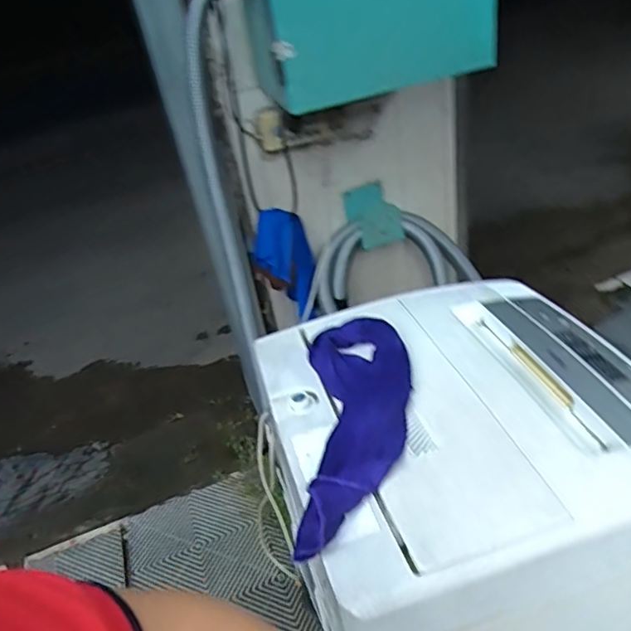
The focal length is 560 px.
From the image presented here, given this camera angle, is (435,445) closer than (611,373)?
Yes

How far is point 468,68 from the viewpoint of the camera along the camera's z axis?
1040mm

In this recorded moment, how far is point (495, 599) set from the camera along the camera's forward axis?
56.2 cm

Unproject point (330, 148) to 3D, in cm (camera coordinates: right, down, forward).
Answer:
(3.2, -35.4, 118.9)

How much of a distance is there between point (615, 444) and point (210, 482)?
1314mm

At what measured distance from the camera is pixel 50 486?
6.121ft

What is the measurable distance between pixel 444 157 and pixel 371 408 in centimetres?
80.2

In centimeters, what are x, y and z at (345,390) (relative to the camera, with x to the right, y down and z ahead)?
(3.9, 9.8, 73.4)

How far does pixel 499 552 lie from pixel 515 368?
297 millimetres

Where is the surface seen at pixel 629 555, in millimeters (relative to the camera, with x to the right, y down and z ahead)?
(331, 253, 589)

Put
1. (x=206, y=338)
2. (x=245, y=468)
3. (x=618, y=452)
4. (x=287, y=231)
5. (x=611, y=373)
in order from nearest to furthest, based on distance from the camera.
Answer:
(x=618, y=452), (x=611, y=373), (x=287, y=231), (x=245, y=468), (x=206, y=338)

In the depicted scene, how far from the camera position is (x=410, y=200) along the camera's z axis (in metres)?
1.317

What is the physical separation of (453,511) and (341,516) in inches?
4.62

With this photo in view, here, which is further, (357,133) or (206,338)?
(206,338)

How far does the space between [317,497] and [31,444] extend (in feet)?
6.468

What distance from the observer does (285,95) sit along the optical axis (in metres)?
0.909

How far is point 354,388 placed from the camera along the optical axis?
73.4 cm

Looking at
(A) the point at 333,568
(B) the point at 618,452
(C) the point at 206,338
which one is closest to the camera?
(A) the point at 333,568

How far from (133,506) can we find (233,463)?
319 mm

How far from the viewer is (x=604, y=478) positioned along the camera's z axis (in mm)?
600

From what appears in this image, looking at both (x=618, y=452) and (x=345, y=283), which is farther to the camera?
(x=345, y=283)

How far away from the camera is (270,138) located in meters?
1.114

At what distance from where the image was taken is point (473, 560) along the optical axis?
541 millimetres
